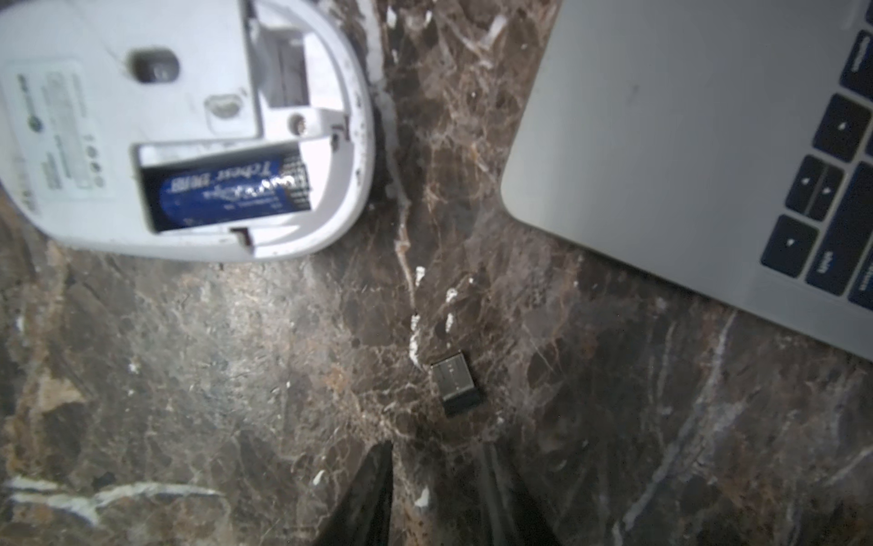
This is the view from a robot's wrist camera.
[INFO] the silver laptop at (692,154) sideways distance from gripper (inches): 3.3 right
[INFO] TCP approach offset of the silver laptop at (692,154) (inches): 1.8
